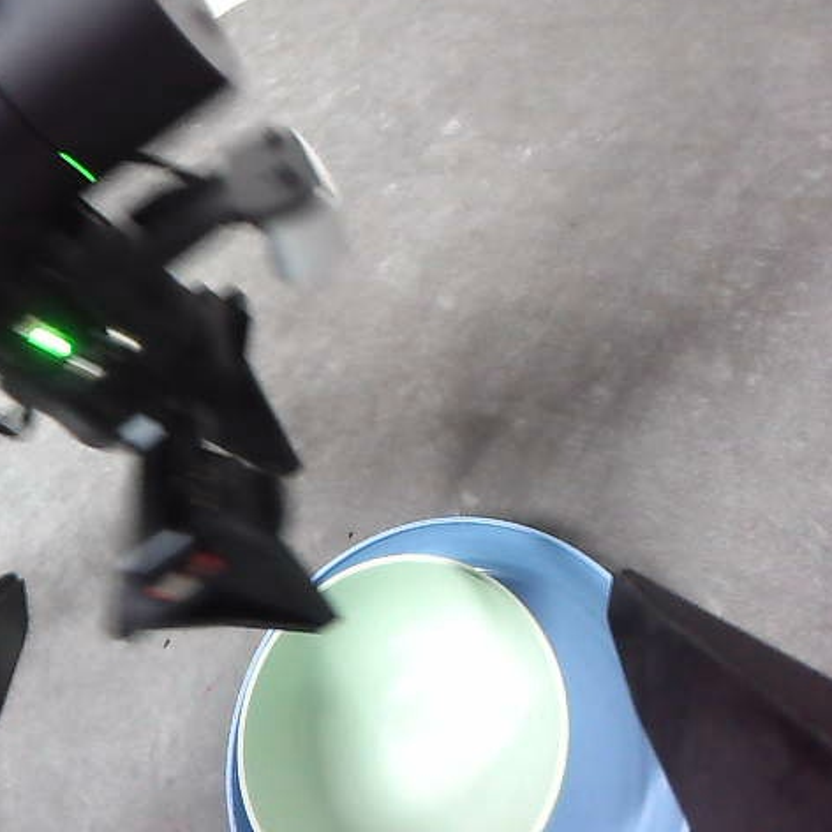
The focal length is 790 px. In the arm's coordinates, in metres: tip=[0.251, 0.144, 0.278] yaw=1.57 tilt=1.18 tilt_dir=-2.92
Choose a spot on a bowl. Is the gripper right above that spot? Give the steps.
Bowl: pixel (401, 700)
Spot straight below the gripper: below the picture
Gap right in the picture ~ -0.079 m
Gap up in the picture ~ 0.089 m
Picture right, in the arm's axes = (cos(yaw), sin(yaw)) = (cos(1.57), sin(1.57)) = (0.001, 1.000)
Picture up, in the arm's axes = (-sin(yaw), cos(yaw)) = (-1.000, 0.001)
Move = gap right * picture right + gap up * picture up = -0.079 * (0.001, 1.000) + 0.089 * (-1.000, 0.001) = (-0.089, -0.079) m
New position = tip + move = (0.251, 0.144) + (-0.089, -0.079) = (0.162, 0.065) m
Distance to move = sqrt((-0.089)**2 + (-0.079)**2) = 0.119 m
Lined up (within 0.02 m)? 0.119 >= 0.02, so no
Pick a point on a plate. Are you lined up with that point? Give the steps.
Plate: pixel (594, 577)
Spot straight below the gripper: below the picture
Gap right in the picture ~ 0.020 m
Gap up in the picture ~ 0.119 m
Picture right, in the arm's axes = (cos(yaw), sin(yaw)) = (cos(1.57), sin(1.57)) = (0.001, 1.000)
Picture up, in the arm's axes = (-sin(yaw), cos(yaw)) = (-1.000, 0.001)
Move = gap right * picture right + gap up * picture up = 0.020 * (0.001, 1.000) + 0.119 * (-1.000, 0.001) = (-0.119, 0.020) m
New position = tip + move = (0.251, 0.144) + (-0.119, 0.020) = (0.132, 0.164) m
Distance to move = sqrt((-0.119)**2 + 0.020**2) = 0.121 m
Lined up (within 0.02 m)? 0.121 >= 0.02, so no
